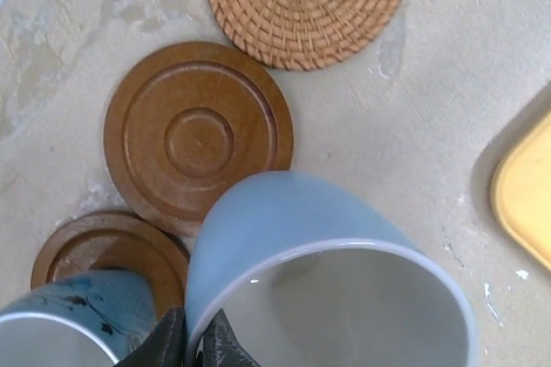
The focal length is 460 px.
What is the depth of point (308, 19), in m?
0.243
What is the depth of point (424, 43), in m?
0.245
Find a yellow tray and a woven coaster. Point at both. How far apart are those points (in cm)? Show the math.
Yellow tray: at (542, 179), depth ≈ 25.4 cm
Woven coaster: at (298, 12), depth ≈ 24.3 cm
Difference in the image plane ≈ 16.5 cm
Depth difference = 25.4 - 24.3 = 1.1 cm
Straight-line distance = √(difference in the image plane² + depth difference²) = √(16.5² + 1.1²) = 16.5 cm
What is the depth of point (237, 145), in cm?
26.0
